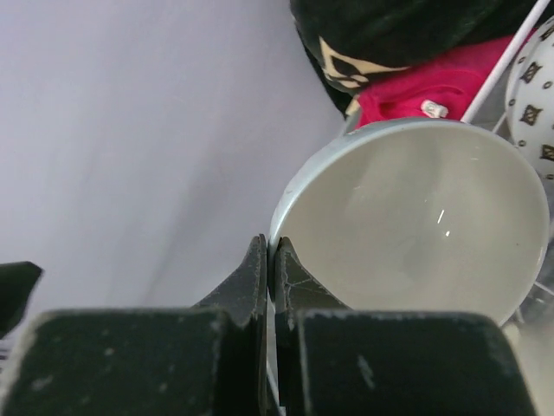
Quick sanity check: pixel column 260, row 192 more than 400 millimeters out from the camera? Yes.
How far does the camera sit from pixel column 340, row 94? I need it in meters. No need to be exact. About 0.60 meters.
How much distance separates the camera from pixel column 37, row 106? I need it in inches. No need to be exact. About 19 inches.
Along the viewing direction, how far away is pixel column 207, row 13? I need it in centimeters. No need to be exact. About 51 centimeters.
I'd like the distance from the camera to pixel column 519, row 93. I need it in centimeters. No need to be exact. About 18 centimeters.
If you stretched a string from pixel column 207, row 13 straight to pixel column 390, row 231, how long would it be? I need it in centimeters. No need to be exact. About 48 centimeters.
